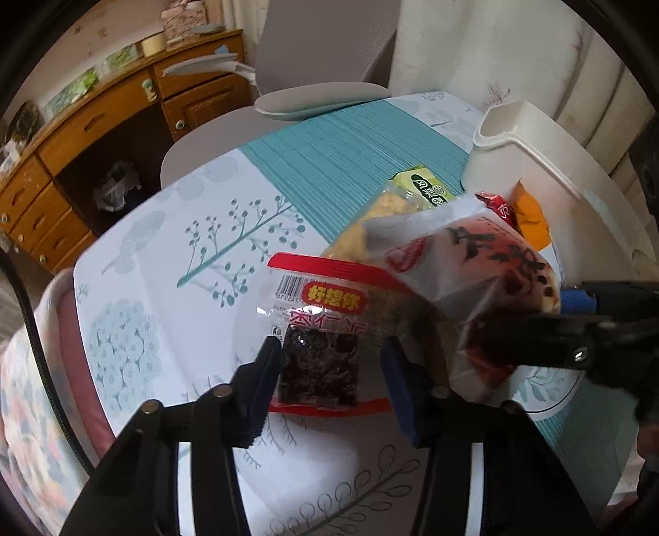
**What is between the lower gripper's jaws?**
A clear packet with a red top edge and dark contents is between the jaws.

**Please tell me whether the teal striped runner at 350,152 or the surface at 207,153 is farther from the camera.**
the surface at 207,153

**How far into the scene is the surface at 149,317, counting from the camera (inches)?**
5.8 inches

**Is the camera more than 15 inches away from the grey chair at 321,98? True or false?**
false

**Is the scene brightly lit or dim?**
Dim

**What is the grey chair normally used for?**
Sitting on.

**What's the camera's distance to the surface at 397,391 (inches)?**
3.3 inches

